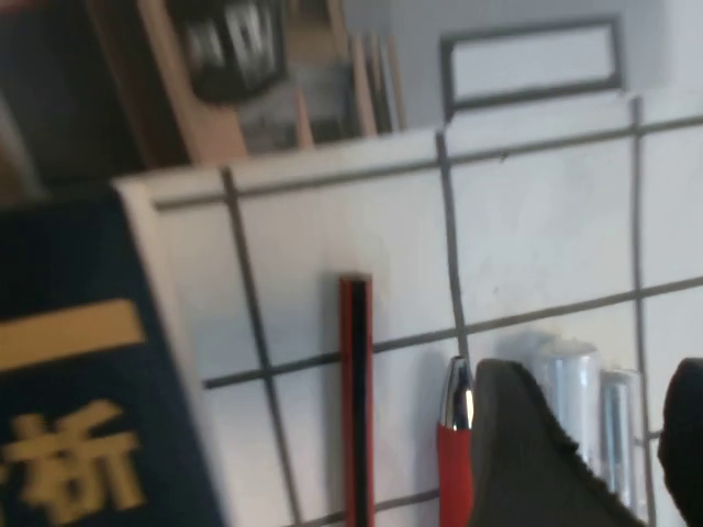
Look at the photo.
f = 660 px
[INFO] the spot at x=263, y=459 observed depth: 15.2 centimeters
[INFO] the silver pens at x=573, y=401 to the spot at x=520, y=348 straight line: 1.7 centimeters
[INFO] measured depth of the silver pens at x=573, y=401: 15.7 centimeters
